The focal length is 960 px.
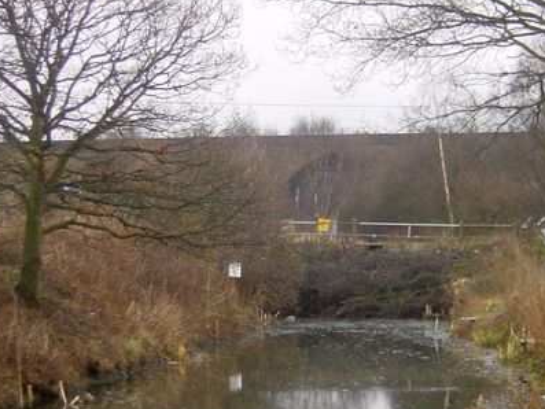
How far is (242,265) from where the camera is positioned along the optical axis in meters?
33.9

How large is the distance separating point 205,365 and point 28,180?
6.45 metres

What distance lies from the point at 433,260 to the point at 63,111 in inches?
894

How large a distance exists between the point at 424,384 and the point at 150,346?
22.5ft

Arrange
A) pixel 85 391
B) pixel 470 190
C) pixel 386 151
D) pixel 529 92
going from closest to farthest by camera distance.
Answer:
1. pixel 529 92
2. pixel 85 391
3. pixel 470 190
4. pixel 386 151

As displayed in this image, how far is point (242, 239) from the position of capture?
29364 millimetres

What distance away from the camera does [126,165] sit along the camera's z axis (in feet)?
77.8

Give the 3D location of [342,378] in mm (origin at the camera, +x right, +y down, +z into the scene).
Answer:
(1539, 3824, 20866)

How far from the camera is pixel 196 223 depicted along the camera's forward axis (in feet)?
82.4

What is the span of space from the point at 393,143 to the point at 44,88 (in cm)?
3598

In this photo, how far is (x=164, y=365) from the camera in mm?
22226

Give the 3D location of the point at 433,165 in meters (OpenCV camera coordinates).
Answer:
(7.90, -1.92, 47.06)

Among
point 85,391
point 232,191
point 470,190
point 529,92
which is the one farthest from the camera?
point 470,190

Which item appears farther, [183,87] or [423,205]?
[423,205]

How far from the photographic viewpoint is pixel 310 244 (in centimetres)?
4070

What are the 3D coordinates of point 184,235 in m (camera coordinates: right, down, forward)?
(-1.83, 0.66, 20.22)

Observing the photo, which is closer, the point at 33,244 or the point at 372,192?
the point at 33,244

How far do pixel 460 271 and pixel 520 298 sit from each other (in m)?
14.3

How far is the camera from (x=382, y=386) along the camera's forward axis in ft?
63.3

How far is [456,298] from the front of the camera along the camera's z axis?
1343 inches

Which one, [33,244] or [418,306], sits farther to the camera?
[418,306]

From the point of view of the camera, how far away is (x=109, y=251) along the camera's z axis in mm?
25552

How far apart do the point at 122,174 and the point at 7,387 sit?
16.6 ft
